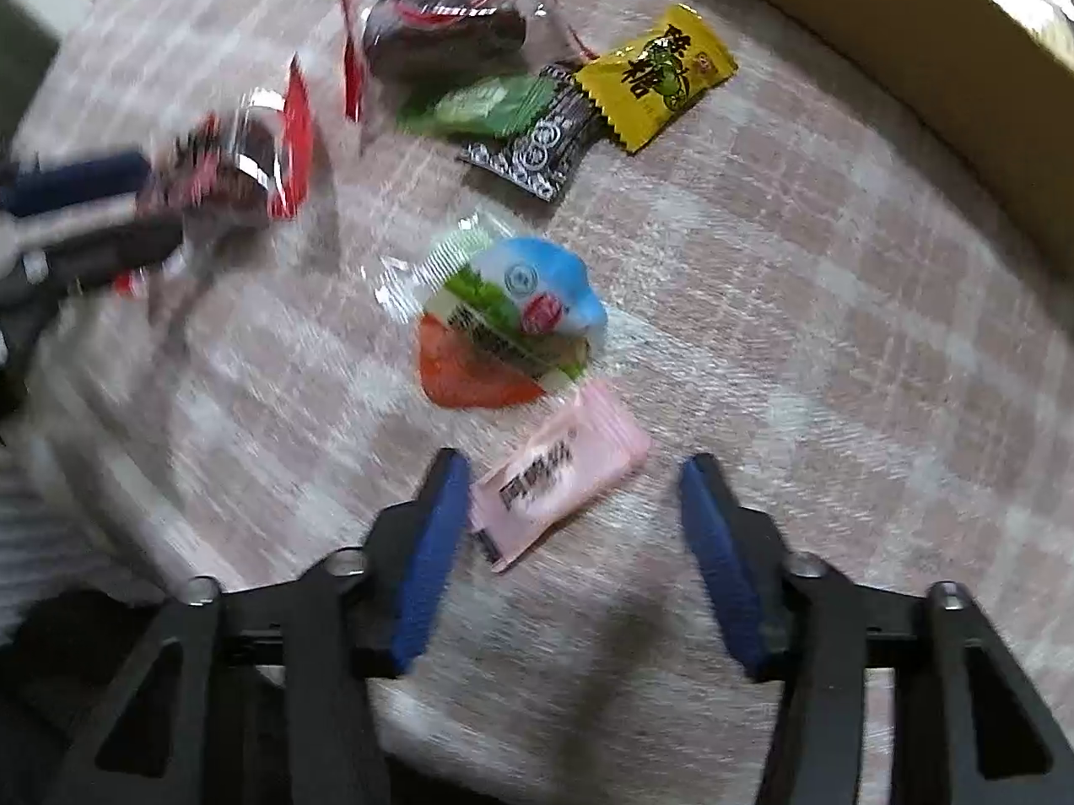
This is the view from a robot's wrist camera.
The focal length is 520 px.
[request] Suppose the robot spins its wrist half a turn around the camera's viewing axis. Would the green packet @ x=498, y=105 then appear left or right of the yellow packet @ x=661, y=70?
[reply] right
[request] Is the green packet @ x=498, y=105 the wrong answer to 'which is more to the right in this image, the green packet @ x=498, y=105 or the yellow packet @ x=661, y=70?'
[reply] yes
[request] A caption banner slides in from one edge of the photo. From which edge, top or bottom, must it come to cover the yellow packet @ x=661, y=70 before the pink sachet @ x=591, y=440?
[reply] top
